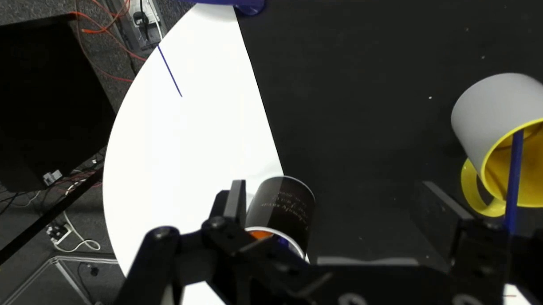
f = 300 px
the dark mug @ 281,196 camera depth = 379 millimetres
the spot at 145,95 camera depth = 402 millimetres
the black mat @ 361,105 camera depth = 339 millimetres
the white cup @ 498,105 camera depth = 203 millimetres
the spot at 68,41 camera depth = 1194 millimetres
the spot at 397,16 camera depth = 285 millimetres
